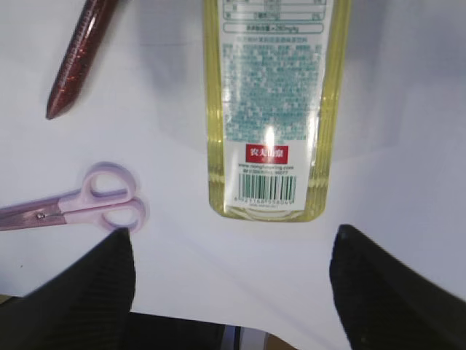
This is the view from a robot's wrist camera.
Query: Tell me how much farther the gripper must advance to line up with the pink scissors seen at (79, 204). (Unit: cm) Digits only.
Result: 11.6
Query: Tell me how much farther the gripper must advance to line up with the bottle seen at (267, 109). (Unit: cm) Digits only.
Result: 4.0
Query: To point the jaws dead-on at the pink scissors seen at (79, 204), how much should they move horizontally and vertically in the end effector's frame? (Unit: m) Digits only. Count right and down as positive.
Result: -0.102, 0.056
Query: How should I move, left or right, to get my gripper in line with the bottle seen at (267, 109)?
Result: right
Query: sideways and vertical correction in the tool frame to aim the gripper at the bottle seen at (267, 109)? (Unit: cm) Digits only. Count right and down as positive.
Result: 1.6, -3.3
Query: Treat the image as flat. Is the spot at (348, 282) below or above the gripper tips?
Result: below
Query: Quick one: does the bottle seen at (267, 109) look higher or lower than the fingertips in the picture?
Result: higher
